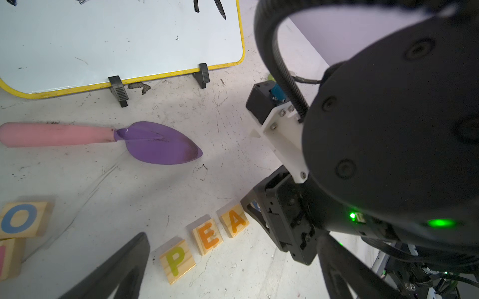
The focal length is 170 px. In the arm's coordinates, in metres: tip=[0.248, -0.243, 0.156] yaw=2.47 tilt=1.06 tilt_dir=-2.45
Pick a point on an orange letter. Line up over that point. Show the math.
Orange letter: pixel (233, 215)
Spot straight below the gripper: (197, 251)
Error right in the image ≈ 0.043 m
Error up in the image ≈ 0.041 m
Image right, in the arm's axes = (cos(yaw), sin(yaw)) = (cos(2.47), sin(2.47)) = (-0.783, 0.622)
Image up, in the arm's axes = (-sin(yaw), cos(yaw)) = (-0.622, -0.783)
Move = error right · image right + error up · image up = 0.043 · (-0.783, 0.622) + 0.041 · (-0.622, -0.783) = (-0.059, -0.005) m
New position = tip + move = (0.248, -0.243) + (-0.059, -0.005) = (0.189, -0.248) m
Length of the move = √((-0.059)² + (-0.005)²) = 0.059 m
Lined up already (within 0.02 m)? 0.059 ≥ 0.02, so no
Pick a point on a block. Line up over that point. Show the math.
Block: pixel (177, 260)
Spot straight below the gripper: (197, 251)
Error right in the image ≈ -0.023 m
Error up in the image ≈ -0.008 m
Image right, in the arm's axes = (cos(yaw), sin(yaw)) = (cos(2.47), sin(2.47)) = (-0.783, 0.622)
Image up, in the arm's axes = (-sin(yaw), cos(yaw)) = (-0.622, -0.783)
Move = error right · image right + error up · image up = -0.023 · (-0.783, 0.622) + (-0.008) · (-0.622, -0.783) = (0.023, -0.008) m
New position = tip + move = (0.248, -0.243) + (0.023, -0.008) = (0.271, -0.251) m
Length of the move = √(0.023² + (-0.008)²) = 0.024 m
Lined up already (within 0.02 m)? 0.024 ≥ 0.02, so no
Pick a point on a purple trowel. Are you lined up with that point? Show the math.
Purple trowel: pixel (157, 144)
Spot straight below the gripper: (197, 251)
Error right in the image ≈ -0.069 m
Error up in the image ≈ 0.111 m
Image right, in the arm's axes = (cos(yaw), sin(yaw)) = (cos(2.47), sin(2.47)) = (-0.783, 0.622)
Image up, in the arm's axes = (-sin(yaw), cos(yaw)) = (-0.622, -0.783)
Move = error right · image right + error up · image up = -0.069 · (-0.783, 0.622) + 0.111 · (-0.622, -0.783) = (-0.015, -0.130) m
New position = tip + move = (0.248, -0.243) + (-0.015, -0.130) = (0.233, -0.373) m
Length of the move = √((-0.015)² + (-0.130)²) = 0.131 m
Lined up (within 0.02 m)? 0.131 ≥ 0.02, so no
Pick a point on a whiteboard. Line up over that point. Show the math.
Whiteboard: pixel (68, 44)
Spot straight below the gripper: (197, 251)
Error right in the image ≈ -0.190 m
Error up in the image ≈ 0.203 m
Image right, in the arm's axes = (cos(yaw), sin(yaw)) = (cos(2.47), sin(2.47)) = (-0.783, 0.622)
Image up, in the arm's axes = (-sin(yaw), cos(yaw)) = (-0.622, -0.783)
Move = error right · image right + error up · image up = -0.190 · (-0.783, 0.622) + 0.203 · (-0.622, -0.783) = (0.023, -0.277) m
New position = tip + move = (0.248, -0.243) + (0.023, -0.277) = (0.271, -0.520) m
Length of the move = √(0.023² + (-0.277)²) = 0.278 m
Lined up already (within 0.02 m)? 0.278 ≥ 0.02, so no
